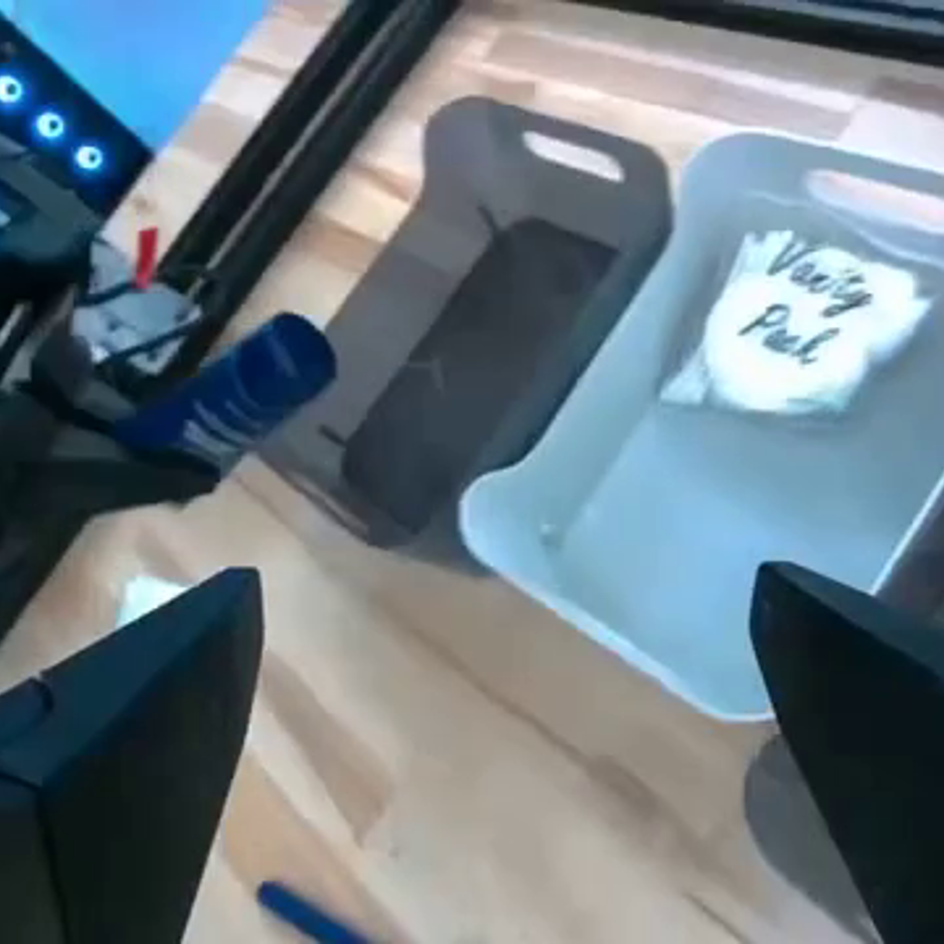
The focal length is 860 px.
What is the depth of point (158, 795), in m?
0.078
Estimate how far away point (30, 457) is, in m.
0.283
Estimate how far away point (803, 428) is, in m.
0.351
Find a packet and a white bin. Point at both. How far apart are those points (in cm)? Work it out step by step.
Packet: at (780, 326), depth: about 33.5 cm
White bin: at (845, 499), depth: about 33.4 cm
Difference across the image: about 7.3 cm
Depth difference = 33.5 - 33.4 = 0.1 cm
Straight-line distance = sqrt(difference across the image^2 + depth difference^2) = sqrt(7.3^2 + 0.1^2) = 7.3 cm
